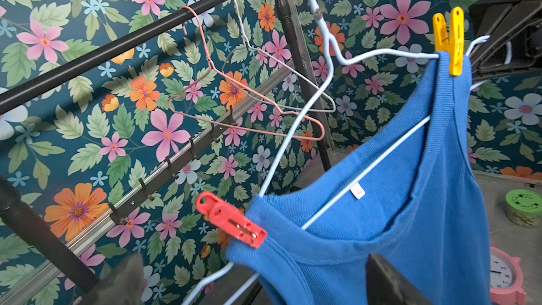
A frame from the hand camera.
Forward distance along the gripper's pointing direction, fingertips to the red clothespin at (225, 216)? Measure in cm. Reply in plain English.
Counting only the direction the gripper points, the red clothespin at (225, 216) is ahead of the jaw tips by 6.2cm.
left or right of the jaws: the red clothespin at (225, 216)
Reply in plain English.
Measured against the claw, the red clothespin at (225, 216) lies left.
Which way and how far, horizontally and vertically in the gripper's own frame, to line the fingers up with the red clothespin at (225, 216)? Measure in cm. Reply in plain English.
In the tool frame, pointing the fingers straight at the red clothespin at (225, 216) calls for a shift of 2.1cm to the left and 4.0cm down.
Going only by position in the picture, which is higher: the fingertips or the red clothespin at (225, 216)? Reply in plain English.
The red clothespin at (225, 216) is higher in the picture.
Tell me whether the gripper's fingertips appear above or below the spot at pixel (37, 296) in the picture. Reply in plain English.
In the picture, the gripper's fingertips are above the spot at pixel (37, 296).
